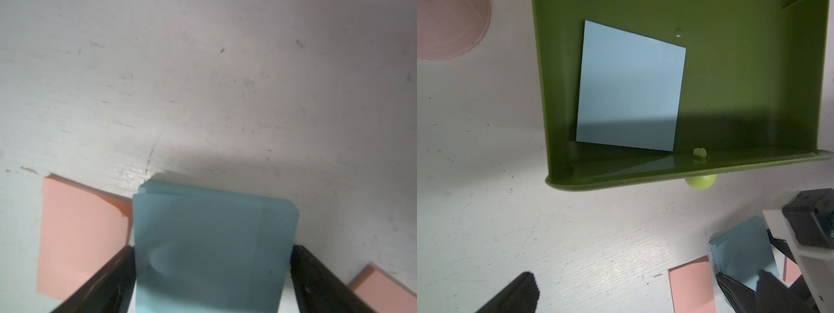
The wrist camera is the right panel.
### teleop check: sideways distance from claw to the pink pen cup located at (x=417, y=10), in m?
0.141 left

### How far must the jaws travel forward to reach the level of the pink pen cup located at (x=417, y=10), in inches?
3.7

